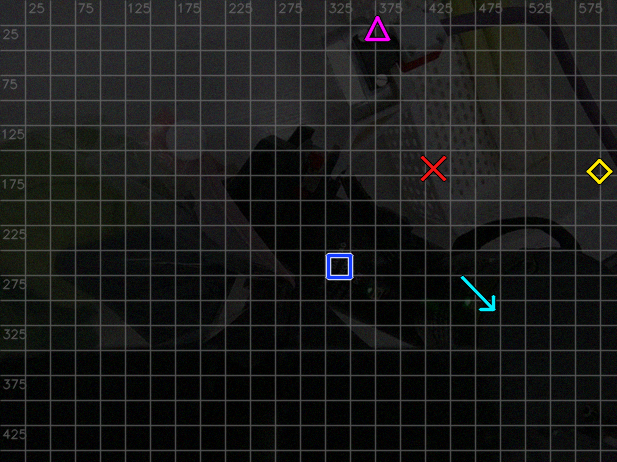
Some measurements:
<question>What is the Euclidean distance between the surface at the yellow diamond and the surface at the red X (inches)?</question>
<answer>Somewhere around 8.1 inches.</answer>
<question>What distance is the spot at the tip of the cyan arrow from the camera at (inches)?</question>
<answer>4.6 inches or so.</answer>
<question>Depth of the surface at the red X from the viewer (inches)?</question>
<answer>It's roughly 11.0 inches from the lens.</answer>
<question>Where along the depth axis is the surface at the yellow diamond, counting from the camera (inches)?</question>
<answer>14.2 inches or so.</answer>
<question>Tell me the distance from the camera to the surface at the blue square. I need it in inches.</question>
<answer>Roughly 6.8 inches from the viewpoint.</answer>
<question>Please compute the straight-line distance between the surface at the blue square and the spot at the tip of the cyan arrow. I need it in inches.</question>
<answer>It comes to 2.8 inches.</answer>
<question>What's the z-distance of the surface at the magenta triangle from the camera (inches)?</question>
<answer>Roughly 10.6 inches.</answer>
